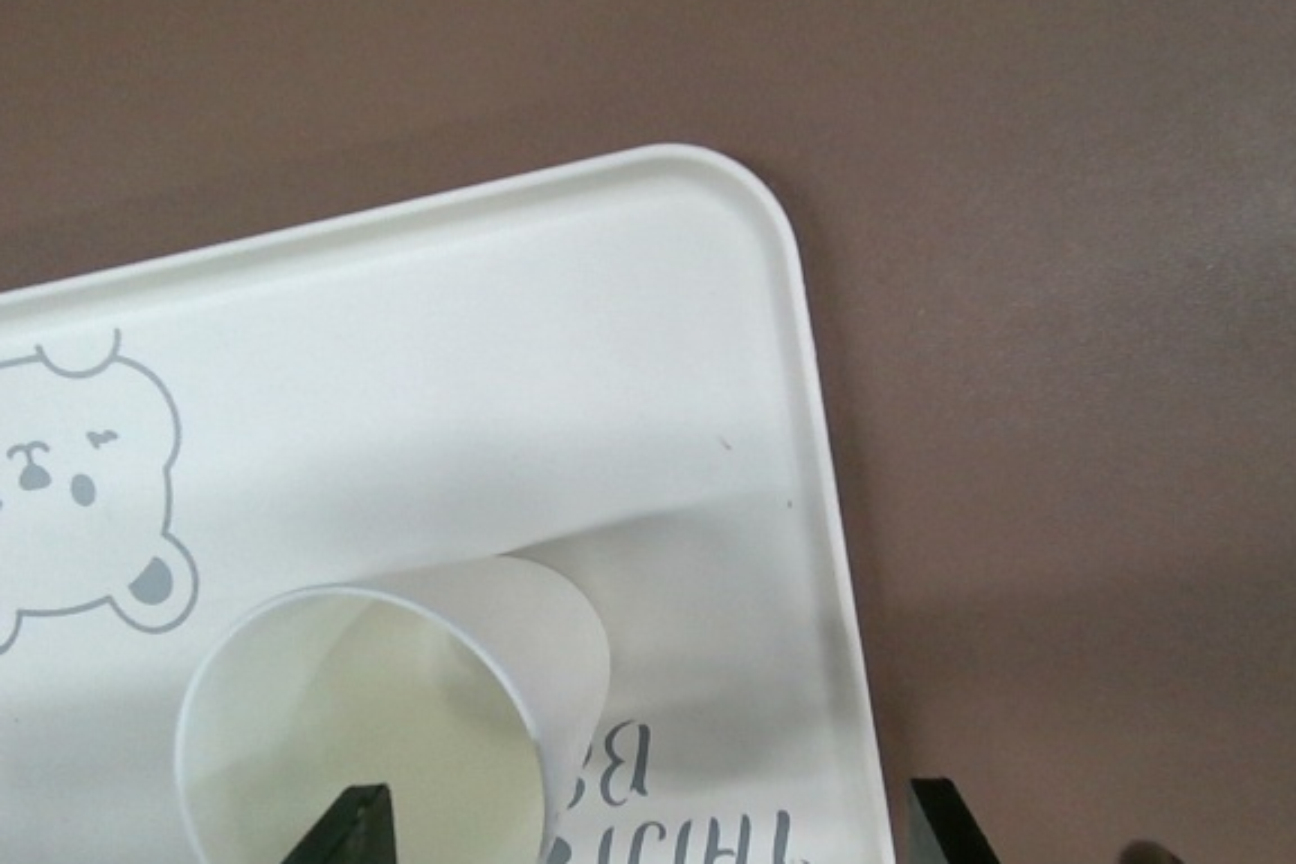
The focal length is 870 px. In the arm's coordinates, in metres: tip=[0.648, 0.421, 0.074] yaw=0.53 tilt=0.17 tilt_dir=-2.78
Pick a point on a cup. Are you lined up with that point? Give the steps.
Cup: at (448, 682)
Where the gripper would land: (711, 674)
Error right in the picture ≈ -0.073 m
Error up in the picture ≈ -0.004 m
Picture right, in the arm's axes = (cos(yaw), sin(yaw)) = (cos(0.53), sin(0.53)) = (0.863, 0.506)
Picture up, in the arm's axes = (-sin(yaw), cos(yaw)) = (-0.506, 0.863)
Move = error right × picture right + error up × picture up = -0.073 × (0.863, 0.506) + (-0.004) × (-0.506, 0.863) = (-0.061, -0.040) m
Goal = tip + move = (0.648, 0.421) + (-0.061, -0.040) = (0.587, 0.381) m
Length of the move = √((-0.061)² + (-0.040)²) = 0.073 m
Lined up (within 0.02 m)? 0.073 ≥ 0.02, so no
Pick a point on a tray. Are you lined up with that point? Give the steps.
Tray: at (554, 367)
Where the gripper would land: (711, 674)
Error right in the picture ≈ -0.041 m
Error up in the picture ≈ 0.083 m
Picture right, in the arm's axes = (cos(yaw), sin(yaw)) = (cos(0.53), sin(0.53)) = (0.863, 0.506)
Picture up, in the arm's axes = (-sin(yaw), cos(yaw)) = (-0.506, 0.863)
Move = error right × picture right + error up × picture up = -0.041 × (0.863, 0.506) + 0.083 × (-0.506, 0.863) = (-0.077, 0.051) m
Goal = tip + move = (0.648, 0.421) + (-0.077, 0.051) = (0.571, 0.472) m
Length of the move = √((-0.077)² + 0.051²) = 0.092 m
Lined up (within 0.02 m)? 0.092 ≥ 0.02, so no
